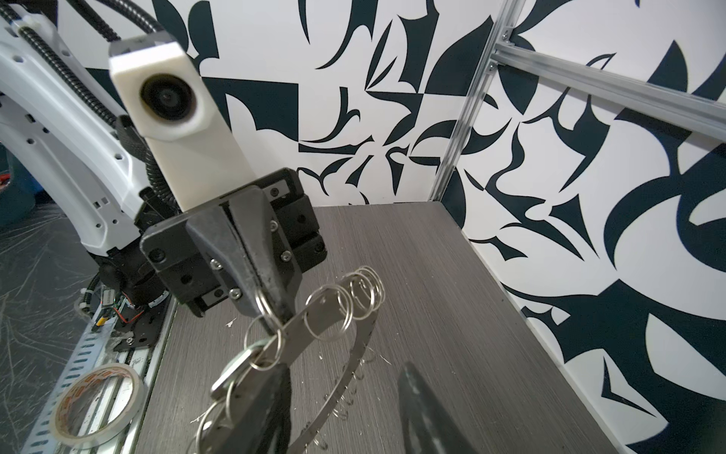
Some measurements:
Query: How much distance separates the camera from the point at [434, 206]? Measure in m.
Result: 0.82 m
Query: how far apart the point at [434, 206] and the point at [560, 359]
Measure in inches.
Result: 18 in
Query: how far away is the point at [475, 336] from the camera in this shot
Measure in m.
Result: 0.51 m
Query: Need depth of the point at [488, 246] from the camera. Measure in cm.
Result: 69 cm
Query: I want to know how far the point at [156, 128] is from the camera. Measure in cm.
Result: 12 cm
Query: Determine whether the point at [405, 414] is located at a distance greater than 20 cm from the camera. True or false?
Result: false
